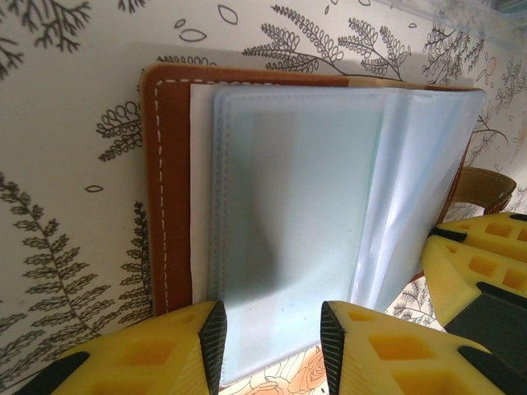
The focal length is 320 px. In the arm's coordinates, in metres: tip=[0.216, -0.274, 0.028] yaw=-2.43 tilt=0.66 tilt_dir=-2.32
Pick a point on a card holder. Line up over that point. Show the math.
Card holder: pixel (169, 189)
Spot straight below the gripper: (250, 295)
Offset right in the image ≈ -0.021 m
Offset up in the image ≈ 0.040 m
Image right, in the arm's axes = (cos(yaw), sin(yaw)) = (cos(-2.43), sin(-2.43)) = (-0.757, -0.653)
Image up, in the arm's axes = (-sin(yaw), cos(yaw)) = (0.653, -0.757)
Move = offset right × image right + offset up × image up = -0.021 × (-0.757, -0.653) + 0.040 × (0.653, -0.757) = (0.042, -0.017) m
Target = tip + move = (0.216, -0.274) + (0.042, -0.017) = (0.258, -0.291) m
Distance to move = √(0.042² + (-0.017)²) = 0.045 m
Lined up before the move (within 0.02 m)? 0.045 ≥ 0.02, so no
